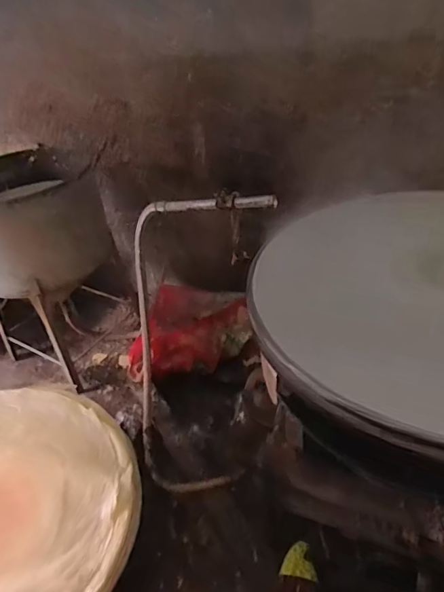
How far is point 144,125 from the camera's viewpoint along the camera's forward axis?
60.24 inches

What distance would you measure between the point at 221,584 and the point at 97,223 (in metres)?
1.07

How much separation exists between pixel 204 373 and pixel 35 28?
119.6 cm

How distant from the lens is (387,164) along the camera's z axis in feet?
4.71

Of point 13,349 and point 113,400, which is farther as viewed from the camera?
point 13,349

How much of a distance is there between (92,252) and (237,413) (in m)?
0.74

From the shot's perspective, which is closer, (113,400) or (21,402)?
(21,402)

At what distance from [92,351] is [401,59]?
142.4cm

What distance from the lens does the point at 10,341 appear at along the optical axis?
173.4cm

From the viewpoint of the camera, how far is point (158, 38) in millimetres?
1352

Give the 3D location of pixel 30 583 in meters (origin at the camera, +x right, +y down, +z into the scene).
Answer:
(-0.355, 0.532, 0.845)

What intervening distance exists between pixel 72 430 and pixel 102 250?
0.60 m

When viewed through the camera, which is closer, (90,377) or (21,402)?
(21,402)

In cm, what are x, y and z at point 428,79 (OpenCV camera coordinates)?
(59.2, -62.0, 130.9)

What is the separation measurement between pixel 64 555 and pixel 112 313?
1078 millimetres

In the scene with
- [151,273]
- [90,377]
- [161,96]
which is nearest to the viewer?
[161,96]

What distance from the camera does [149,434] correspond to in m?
1.41

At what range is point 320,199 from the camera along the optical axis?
1.50 meters

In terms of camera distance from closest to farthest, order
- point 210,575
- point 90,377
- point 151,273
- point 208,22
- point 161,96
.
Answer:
point 210,575 < point 208,22 < point 161,96 < point 90,377 < point 151,273

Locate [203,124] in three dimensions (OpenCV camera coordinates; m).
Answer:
(-0.061, -0.562, 1.498)

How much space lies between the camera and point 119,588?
1.10m

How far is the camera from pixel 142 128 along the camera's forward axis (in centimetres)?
153.9

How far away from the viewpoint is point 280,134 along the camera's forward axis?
143.5 cm
